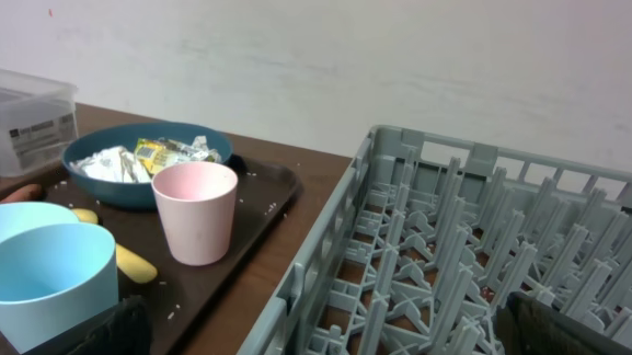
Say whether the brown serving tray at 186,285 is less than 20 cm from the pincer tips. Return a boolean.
False
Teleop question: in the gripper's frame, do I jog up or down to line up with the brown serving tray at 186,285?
Down
